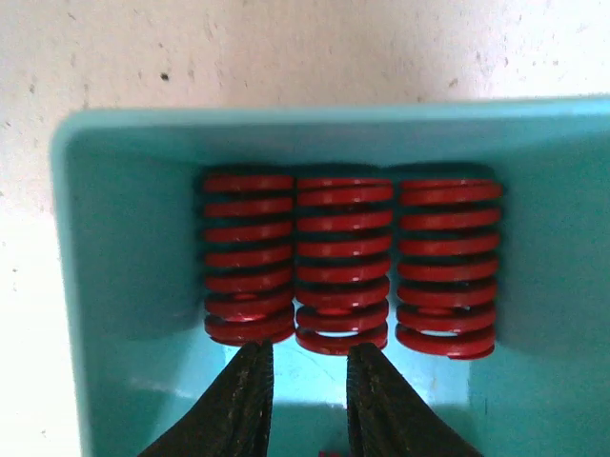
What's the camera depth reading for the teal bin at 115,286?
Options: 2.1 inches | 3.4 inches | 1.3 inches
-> 3.4 inches
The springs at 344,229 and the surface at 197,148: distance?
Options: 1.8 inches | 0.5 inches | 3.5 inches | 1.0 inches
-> 1.8 inches
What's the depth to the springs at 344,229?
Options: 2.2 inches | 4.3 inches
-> 4.3 inches
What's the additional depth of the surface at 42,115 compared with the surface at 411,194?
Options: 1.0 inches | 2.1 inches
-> 1.0 inches
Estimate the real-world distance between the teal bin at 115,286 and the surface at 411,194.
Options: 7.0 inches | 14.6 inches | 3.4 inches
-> 3.4 inches
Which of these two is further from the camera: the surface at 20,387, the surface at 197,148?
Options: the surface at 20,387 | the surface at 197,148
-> the surface at 20,387
